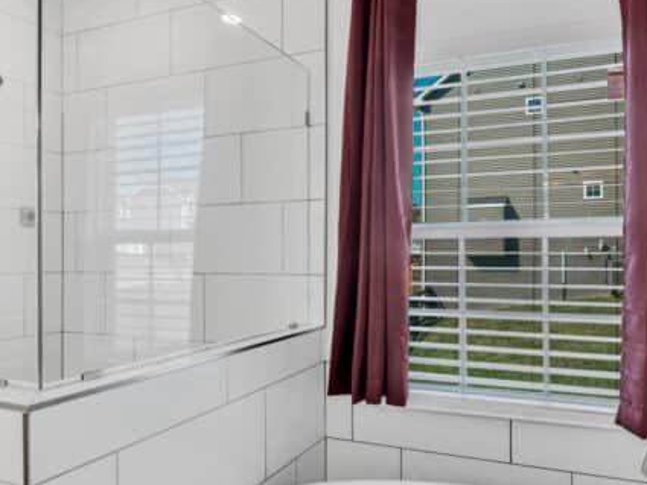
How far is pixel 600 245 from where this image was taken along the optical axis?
69.0 inches

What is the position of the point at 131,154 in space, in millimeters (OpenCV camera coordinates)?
(-493, -227, 1493)

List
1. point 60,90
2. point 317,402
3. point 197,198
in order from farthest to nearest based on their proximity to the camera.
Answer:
point 317,402 → point 197,198 → point 60,90

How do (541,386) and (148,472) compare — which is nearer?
(148,472)

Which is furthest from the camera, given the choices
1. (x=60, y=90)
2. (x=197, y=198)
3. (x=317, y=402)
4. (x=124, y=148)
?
(x=317, y=402)

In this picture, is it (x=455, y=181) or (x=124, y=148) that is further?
(x=455, y=181)

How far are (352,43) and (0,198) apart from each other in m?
1.22

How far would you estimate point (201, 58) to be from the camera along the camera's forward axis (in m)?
1.72

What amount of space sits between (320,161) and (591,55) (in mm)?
999

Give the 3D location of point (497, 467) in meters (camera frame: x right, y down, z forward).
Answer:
(0.58, 0.75, 1.78)

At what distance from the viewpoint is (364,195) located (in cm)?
187

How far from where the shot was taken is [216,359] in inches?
61.0

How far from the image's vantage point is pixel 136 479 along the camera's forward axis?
1262 millimetres

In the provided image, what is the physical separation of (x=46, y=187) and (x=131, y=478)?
25.6 inches

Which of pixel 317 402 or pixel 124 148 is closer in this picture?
pixel 124 148

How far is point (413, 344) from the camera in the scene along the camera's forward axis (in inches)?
79.9

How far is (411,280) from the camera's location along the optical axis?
2031 millimetres

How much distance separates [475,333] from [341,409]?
1.91ft

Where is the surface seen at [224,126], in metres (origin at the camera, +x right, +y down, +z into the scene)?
(-0.31, -0.37, 1.82)

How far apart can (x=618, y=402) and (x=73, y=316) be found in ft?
5.03

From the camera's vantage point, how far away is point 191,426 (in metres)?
1.44

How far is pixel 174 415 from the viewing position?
4.55 ft

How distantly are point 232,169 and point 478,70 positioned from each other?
3.04 feet
